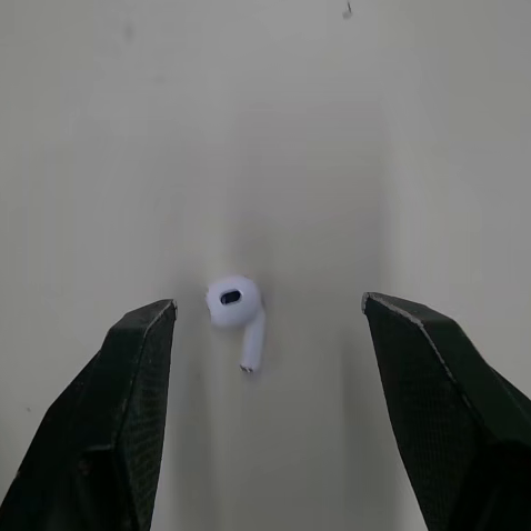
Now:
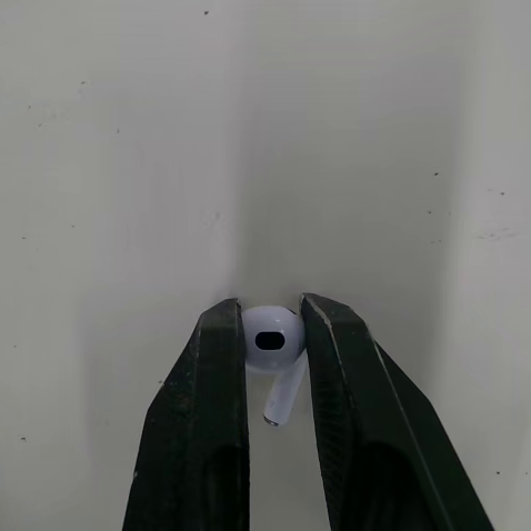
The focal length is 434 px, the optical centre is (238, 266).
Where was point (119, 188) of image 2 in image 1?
[107, 199]
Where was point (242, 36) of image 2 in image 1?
[196, 88]
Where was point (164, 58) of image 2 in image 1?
[141, 104]
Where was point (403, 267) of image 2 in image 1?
[328, 253]
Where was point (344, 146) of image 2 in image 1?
[275, 163]
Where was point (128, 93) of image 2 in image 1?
[114, 130]
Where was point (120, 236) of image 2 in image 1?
[108, 236]
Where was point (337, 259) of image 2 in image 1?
[276, 249]
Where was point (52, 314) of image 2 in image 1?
[53, 302]
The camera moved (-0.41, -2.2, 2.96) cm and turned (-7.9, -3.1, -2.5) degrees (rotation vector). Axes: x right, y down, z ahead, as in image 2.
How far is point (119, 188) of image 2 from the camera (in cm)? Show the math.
In image 1: (107, 199)
Lens distortion: small
Corrected for the turn = (107, 199) rotated by (7.9, 3.1, 2.5) degrees = (133, 132)
Parallax in y = 132 − 188 = -56 px
Pixels from centre = 132 − 266 = -134 px
Depth = (focal length × move down − pixels from centre × move ahead) ÷ parallax = (434 × (-2.2) − (-134) × 2.96) ÷ (-56) = (-954.8 − (-396.64)) ÷ (-56) = -558.16 ÷ (-56) = 10.0 cm
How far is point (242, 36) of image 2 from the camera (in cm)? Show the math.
In image 1: (196, 88)
Lens distortion: small
Corrected for the turn = (196, 88) rotated by (7.9, 3.1, 2.5) degrees = (227, 13)
Parallax in y = 13 − 36 = -23 px
Pixels from centre = 13 − 266 = -253 px
Depth = (focal length × move down − pixels from centre × move ahead) ÷ parallax = (434 × (-2.2) − (-253) × 2.96) ÷ (-23) = (-954.8 − (-748.88)) ÷ (-23) = -205.92 ÷ (-23) = 9.0 cm
